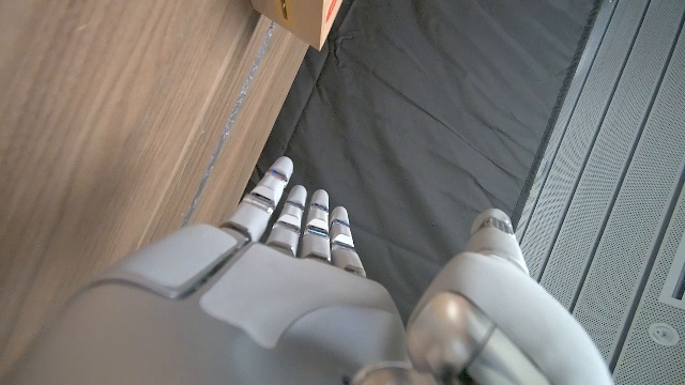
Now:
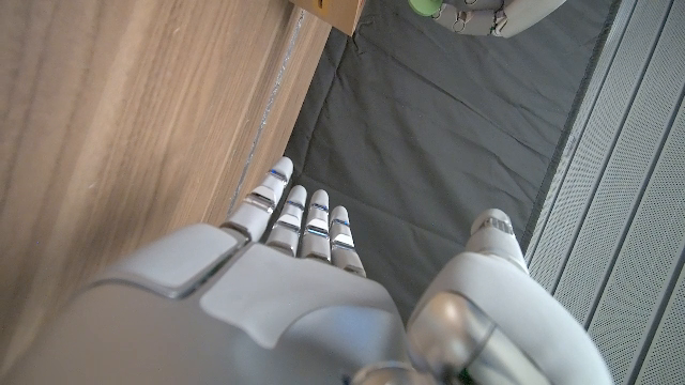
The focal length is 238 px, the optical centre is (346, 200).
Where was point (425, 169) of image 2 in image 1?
[403, 186]
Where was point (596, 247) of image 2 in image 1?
[566, 267]
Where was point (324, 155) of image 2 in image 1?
[300, 167]
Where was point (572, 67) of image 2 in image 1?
[544, 96]
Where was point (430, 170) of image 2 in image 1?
[408, 188]
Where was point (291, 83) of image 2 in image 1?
[262, 93]
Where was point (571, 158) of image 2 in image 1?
[543, 182]
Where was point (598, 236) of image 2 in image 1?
[568, 257]
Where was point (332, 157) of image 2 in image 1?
[308, 170]
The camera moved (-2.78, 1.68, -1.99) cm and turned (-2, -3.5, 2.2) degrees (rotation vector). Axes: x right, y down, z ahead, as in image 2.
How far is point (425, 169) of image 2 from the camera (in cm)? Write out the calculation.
In image 1: (403, 186)
Lens distortion: small
Corrected for the turn = (403, 186) rotated by (2, 3.5, -2.2) degrees = (418, 175)
Disparity in x = 418 - 425 = -7 px, too small to triangulate
Estimated depth ≈ 73.8 cm
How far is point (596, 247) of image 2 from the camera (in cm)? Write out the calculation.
In image 1: (566, 267)
Lens distortion: small
Corrected for the turn = (566, 267) rotated by (2, 3.5, -2.2) degrees = (595, 253)
Disparity in y = 253 - 247 = 6 px, too small to triangulate
Estimated depth ≈ 125.2 cm
